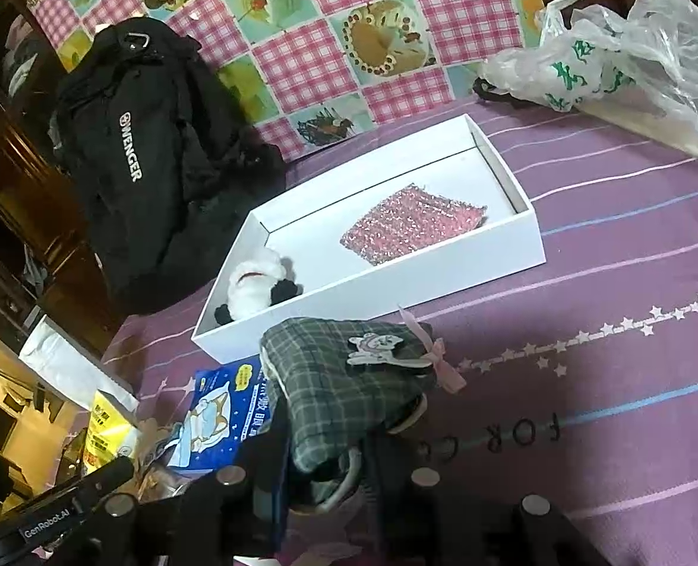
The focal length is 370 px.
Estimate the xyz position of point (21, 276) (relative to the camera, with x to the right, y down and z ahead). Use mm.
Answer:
(-1358, -70, 1067)

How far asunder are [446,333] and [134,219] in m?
0.409

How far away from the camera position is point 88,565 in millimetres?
39

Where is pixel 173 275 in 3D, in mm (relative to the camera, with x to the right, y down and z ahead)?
(-211, -12, 406)

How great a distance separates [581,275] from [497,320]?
5.8 centimetres

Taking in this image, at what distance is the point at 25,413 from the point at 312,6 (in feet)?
13.868

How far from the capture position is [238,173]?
1.401ft

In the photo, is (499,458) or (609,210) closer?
(499,458)

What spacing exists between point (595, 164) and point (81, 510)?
16.93 inches

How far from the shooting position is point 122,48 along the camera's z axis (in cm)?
37.1

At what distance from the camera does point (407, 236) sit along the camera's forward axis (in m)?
0.257

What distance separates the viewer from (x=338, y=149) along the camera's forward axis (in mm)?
539

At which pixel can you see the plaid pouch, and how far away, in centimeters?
[341,393], 10.3 centimeters

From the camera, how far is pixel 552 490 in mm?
115

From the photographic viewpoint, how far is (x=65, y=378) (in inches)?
11.21

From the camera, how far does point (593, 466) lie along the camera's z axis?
0.112 metres

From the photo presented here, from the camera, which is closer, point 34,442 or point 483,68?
point 483,68

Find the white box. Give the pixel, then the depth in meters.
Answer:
(524, 248), 0.191 meters

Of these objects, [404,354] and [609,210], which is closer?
[404,354]
